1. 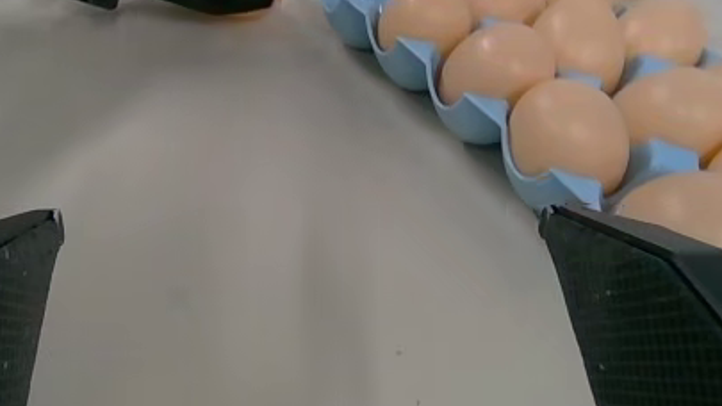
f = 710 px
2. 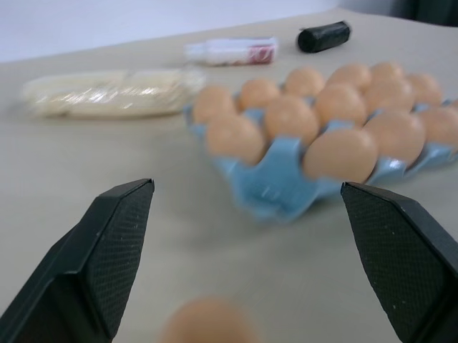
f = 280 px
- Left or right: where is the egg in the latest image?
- Right
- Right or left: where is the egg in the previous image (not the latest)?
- Right
